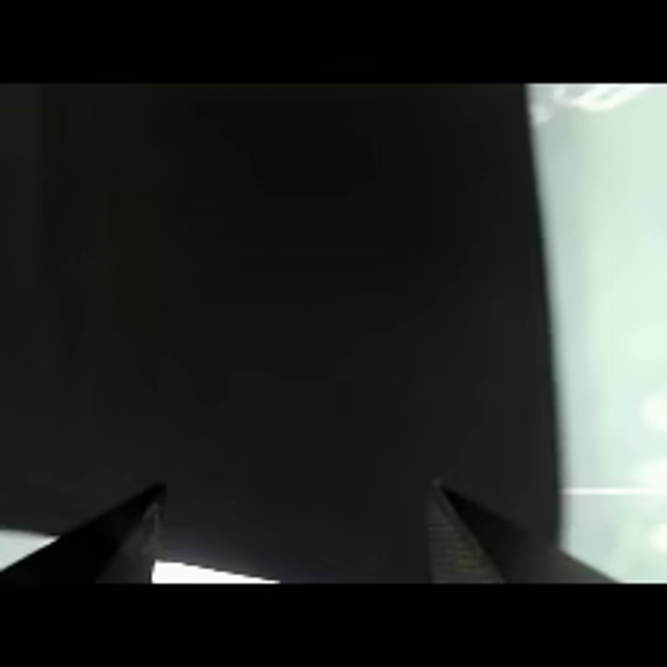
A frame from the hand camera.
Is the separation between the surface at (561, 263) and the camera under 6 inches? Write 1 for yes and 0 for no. 0
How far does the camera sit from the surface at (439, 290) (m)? 0.231 meters.
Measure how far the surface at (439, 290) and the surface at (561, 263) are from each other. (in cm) 3.9 centimeters.
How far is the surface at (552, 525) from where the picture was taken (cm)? 24.1 centimeters.
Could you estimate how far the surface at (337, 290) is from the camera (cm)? 24.9 centimeters.
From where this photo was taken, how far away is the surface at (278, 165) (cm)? 24.3 centimeters.
